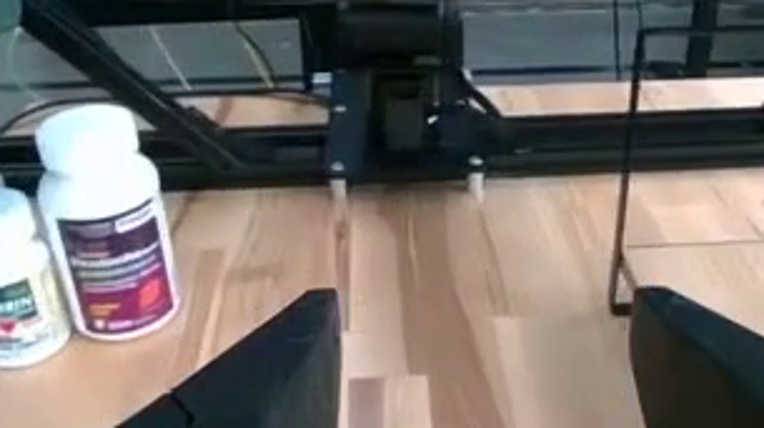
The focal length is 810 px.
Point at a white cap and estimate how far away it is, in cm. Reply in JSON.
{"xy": [86, 133], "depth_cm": 43.3}
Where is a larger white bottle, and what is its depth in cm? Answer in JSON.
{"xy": [101, 208], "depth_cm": 43.4}
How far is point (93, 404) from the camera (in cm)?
43.5
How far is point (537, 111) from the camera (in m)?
0.73
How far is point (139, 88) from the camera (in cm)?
59.9
